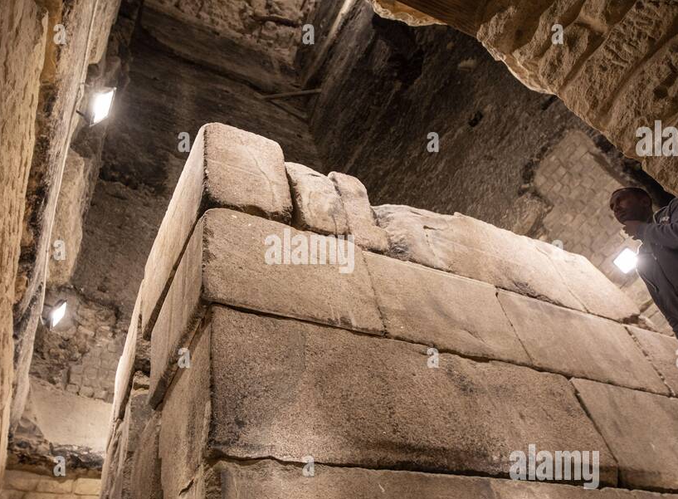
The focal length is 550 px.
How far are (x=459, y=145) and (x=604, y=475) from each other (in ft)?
25.8

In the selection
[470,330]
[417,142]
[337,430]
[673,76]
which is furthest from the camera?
[417,142]

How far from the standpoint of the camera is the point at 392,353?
8.78 feet

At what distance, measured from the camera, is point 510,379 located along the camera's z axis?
2.96 meters

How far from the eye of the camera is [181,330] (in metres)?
2.46

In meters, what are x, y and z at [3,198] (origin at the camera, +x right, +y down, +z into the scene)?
(-1.50, -0.23, 2.40)

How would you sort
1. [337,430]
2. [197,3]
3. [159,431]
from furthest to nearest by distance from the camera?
1. [197,3]
2. [159,431]
3. [337,430]

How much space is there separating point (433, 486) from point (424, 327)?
93 centimetres

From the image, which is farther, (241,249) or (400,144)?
(400,144)

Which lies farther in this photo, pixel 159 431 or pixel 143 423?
pixel 143 423

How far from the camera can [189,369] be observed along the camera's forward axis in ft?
7.76

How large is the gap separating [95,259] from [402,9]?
770cm

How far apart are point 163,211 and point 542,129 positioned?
6583 millimetres

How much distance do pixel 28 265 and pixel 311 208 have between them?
6.25 ft

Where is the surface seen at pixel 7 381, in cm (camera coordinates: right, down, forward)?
(-235, 94, 373)

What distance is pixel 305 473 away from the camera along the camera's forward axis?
1973 millimetres

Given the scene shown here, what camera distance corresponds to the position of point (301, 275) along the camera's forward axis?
2763mm

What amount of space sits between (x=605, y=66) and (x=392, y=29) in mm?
10199

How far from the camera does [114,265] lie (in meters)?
9.12

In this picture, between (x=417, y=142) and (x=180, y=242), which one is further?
(x=417, y=142)

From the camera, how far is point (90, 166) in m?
7.62

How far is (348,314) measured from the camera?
2.73m

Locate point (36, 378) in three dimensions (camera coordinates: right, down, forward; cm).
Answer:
(-409, 174, 713)
